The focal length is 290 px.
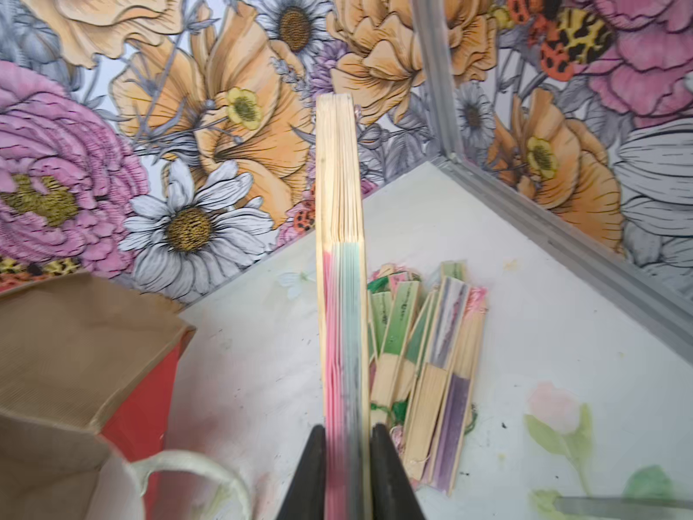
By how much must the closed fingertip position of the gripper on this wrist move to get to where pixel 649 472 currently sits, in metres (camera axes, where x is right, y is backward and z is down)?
(0.239, -0.129, 0.104)

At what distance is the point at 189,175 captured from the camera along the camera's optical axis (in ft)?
1.845

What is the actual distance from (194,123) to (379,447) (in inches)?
23.06

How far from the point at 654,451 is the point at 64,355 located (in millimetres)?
544

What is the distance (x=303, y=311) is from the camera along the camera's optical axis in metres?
0.483

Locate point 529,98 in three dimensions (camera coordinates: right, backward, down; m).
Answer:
(0.256, -0.409, -0.210)

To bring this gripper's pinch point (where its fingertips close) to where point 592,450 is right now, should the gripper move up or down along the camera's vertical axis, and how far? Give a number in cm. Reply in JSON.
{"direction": "down", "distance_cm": 10.0}

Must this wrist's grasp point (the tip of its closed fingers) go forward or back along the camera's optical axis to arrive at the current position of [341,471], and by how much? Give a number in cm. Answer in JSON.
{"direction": "back", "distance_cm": 2.1}

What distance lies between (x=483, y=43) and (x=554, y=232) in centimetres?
28.6

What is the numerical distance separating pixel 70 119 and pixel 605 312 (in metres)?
0.770

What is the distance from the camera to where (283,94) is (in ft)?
1.749

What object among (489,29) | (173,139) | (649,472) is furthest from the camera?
(173,139)

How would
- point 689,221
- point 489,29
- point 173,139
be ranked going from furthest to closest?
point 173,139, point 489,29, point 689,221

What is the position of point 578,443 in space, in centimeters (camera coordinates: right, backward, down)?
(20.6, -24.9, 15.2)

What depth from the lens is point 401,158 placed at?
657mm

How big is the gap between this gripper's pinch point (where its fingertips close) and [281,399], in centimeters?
33.9

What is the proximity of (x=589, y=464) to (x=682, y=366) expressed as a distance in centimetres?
12.1

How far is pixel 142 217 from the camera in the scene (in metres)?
0.579

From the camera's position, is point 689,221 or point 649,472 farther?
point 689,221

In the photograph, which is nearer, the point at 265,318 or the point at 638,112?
the point at 638,112

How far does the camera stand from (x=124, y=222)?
574 mm

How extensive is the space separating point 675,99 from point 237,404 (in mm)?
578

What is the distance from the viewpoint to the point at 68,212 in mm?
536

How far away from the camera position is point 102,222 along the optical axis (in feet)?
1.846

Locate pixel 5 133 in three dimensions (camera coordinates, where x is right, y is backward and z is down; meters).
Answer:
(-0.516, -0.454, -0.179)

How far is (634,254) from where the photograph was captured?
362 millimetres
